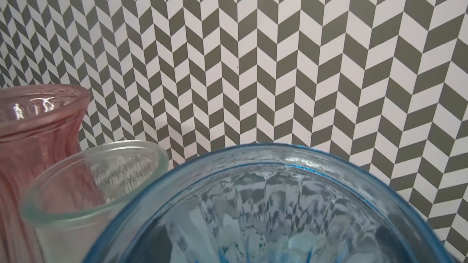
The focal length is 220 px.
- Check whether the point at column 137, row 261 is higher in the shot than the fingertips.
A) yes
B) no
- B) no
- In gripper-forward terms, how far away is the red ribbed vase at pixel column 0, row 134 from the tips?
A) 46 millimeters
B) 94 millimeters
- A) 46 millimeters
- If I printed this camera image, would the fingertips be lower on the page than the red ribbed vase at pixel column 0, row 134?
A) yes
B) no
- A) yes
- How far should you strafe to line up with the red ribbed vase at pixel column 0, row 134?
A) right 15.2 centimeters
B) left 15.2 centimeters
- B) left 15.2 centimeters
